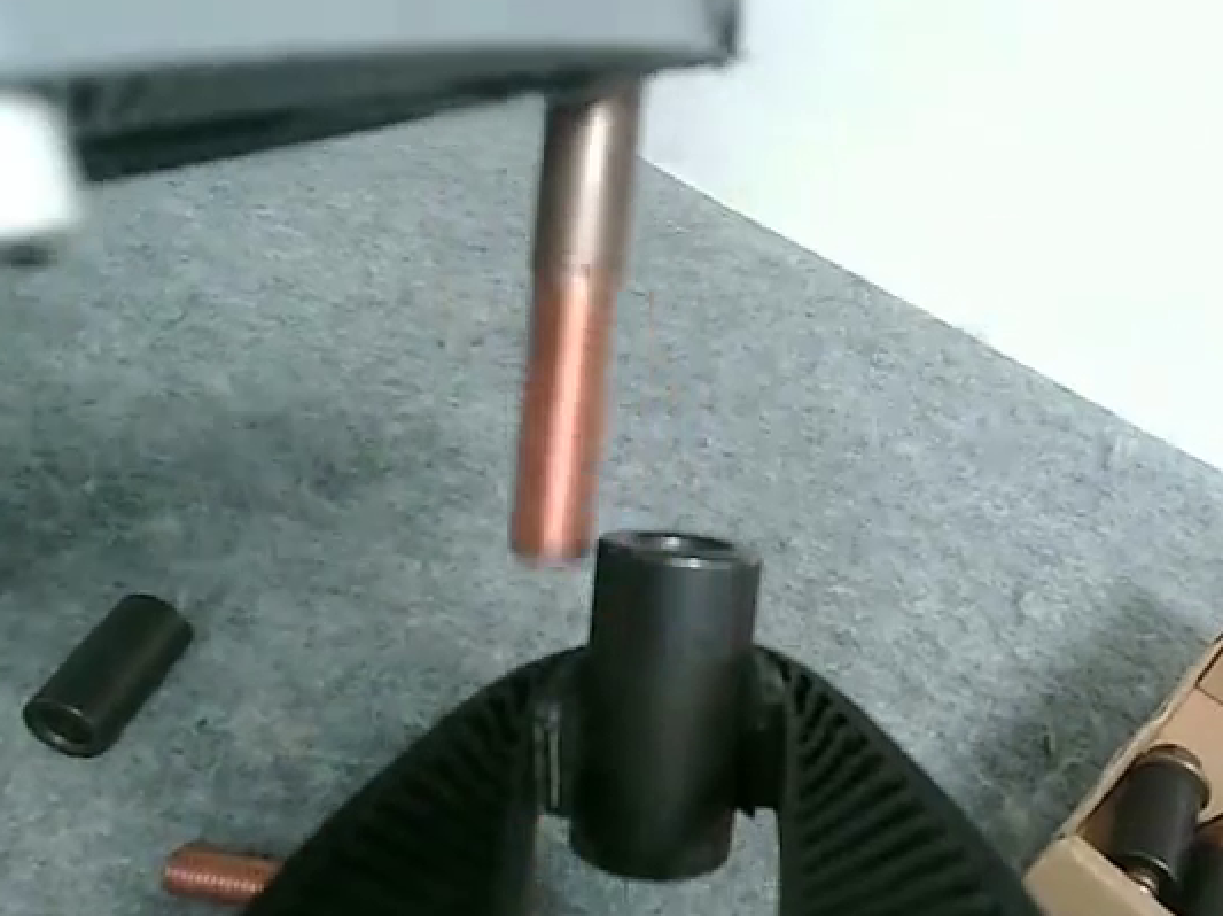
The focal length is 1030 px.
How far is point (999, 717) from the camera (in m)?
0.293
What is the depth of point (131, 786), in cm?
21.4
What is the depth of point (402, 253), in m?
0.417
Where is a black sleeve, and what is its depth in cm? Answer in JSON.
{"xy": [671, 694], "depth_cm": 11.4}
